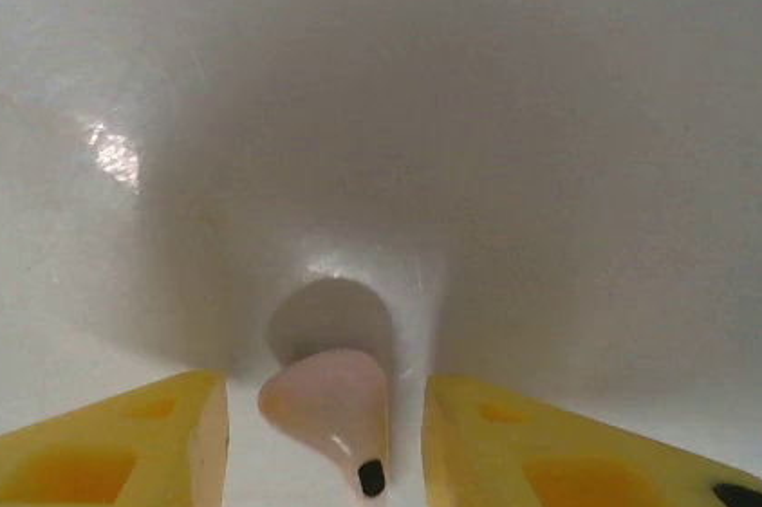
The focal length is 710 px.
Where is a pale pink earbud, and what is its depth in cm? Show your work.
Pixel: (325, 399)
Endpoints: (319, 452), (387, 387)
Apparent span = sqrt((387 - 319)^2 + (452 - 387)^2) = 94 px
Physical span: about 1.2 cm
Depth = focal length * physical span / apparent span = 710 * 1.2 / 94 = 9.1 cm
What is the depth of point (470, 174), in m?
0.082
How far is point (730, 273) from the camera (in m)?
0.084
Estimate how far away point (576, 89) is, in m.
0.077
